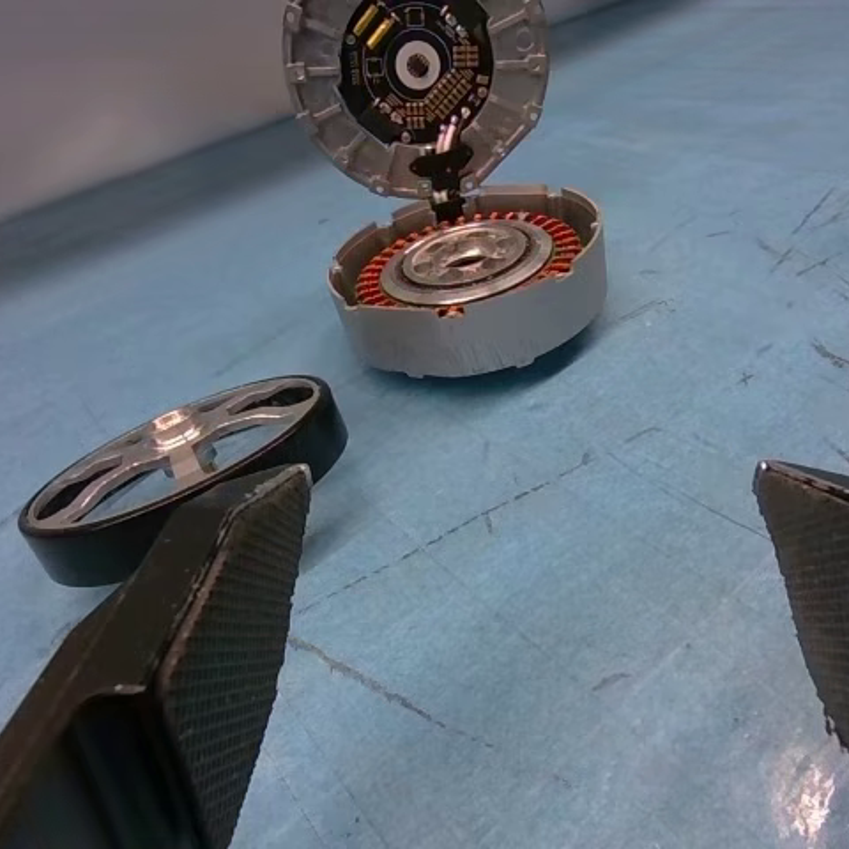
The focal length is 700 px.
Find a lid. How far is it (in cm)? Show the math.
Location: (397, 80)
Opposite edges: (294, 99), (542, 99)
Size in pixels = 542 - 294 = 248 px
Physical size ≈ 8.7 cm
Depth = focal length · physical size / size in pixels = 700 · 8.7 / 248 = 24.6 cm
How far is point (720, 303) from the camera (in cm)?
23.4
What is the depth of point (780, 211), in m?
0.278
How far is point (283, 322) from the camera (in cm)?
28.6
